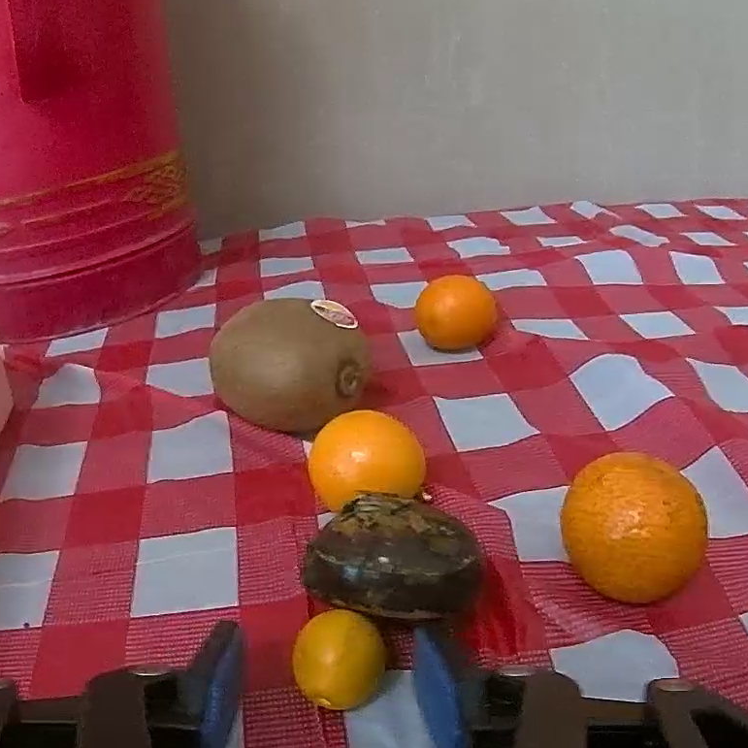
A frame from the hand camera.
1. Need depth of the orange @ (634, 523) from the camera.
16.8 centimeters from the camera.
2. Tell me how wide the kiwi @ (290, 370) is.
Approximately 5.8 centimeters.
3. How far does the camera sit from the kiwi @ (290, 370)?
Its depth is about 24.6 centimeters.
